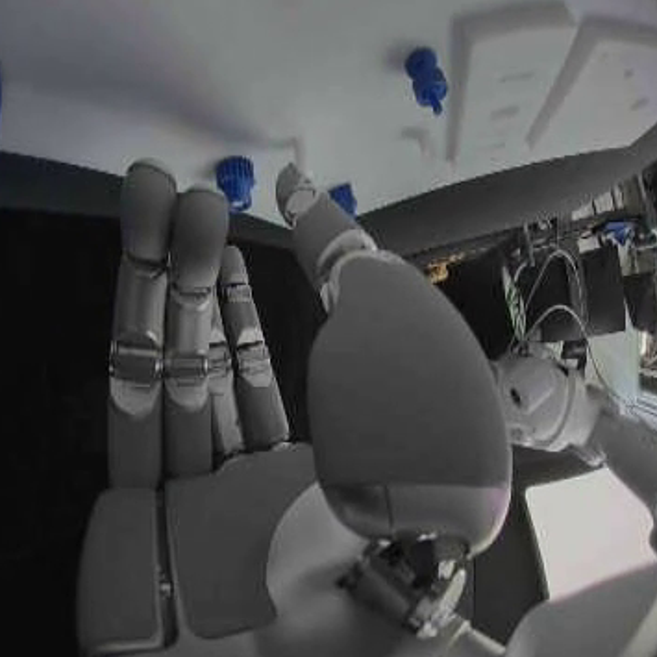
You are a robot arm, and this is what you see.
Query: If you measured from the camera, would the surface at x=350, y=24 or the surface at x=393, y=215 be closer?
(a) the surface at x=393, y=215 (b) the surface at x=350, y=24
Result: b
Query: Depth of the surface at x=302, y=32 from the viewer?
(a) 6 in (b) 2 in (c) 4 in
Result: b
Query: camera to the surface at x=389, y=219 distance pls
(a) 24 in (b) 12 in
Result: b
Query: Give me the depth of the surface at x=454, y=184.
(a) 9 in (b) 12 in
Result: a
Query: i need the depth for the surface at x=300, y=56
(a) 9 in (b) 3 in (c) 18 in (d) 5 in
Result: b
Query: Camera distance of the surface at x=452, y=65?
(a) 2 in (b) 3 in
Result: b
